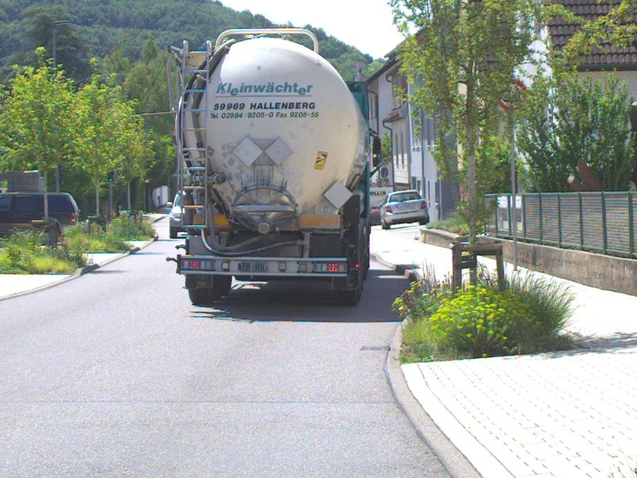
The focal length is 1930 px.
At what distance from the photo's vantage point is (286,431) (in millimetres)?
13381

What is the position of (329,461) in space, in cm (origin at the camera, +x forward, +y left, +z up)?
(1180, -7, -135)

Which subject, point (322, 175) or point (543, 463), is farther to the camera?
point (322, 175)

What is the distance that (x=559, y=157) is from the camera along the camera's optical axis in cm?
4162

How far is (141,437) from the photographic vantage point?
13.1m

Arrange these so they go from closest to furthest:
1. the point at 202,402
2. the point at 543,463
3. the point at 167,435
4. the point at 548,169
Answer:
1. the point at 543,463
2. the point at 167,435
3. the point at 202,402
4. the point at 548,169

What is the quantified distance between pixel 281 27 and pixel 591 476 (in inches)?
646

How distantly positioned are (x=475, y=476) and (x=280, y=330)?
12.5 m

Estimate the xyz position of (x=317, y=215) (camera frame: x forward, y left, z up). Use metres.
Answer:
(26.17, 0.01, 0.32)

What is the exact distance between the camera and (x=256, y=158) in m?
25.6

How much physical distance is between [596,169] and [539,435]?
27771 mm

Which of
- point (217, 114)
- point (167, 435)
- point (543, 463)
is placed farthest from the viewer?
point (217, 114)

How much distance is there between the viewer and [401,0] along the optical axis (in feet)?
64.1

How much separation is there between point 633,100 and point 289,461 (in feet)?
100

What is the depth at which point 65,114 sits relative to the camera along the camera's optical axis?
42.5 meters

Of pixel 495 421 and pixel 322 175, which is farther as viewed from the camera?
pixel 322 175

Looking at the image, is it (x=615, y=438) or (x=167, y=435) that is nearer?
(x=615, y=438)

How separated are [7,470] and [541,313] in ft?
28.2

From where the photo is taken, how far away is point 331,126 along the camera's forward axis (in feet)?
84.4

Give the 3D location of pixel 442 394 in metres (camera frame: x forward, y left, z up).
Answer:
(15.60, -1.00, -1.25)

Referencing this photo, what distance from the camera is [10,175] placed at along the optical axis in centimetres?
7975

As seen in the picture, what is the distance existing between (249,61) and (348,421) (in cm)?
1242

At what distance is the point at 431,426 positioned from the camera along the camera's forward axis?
1358 centimetres
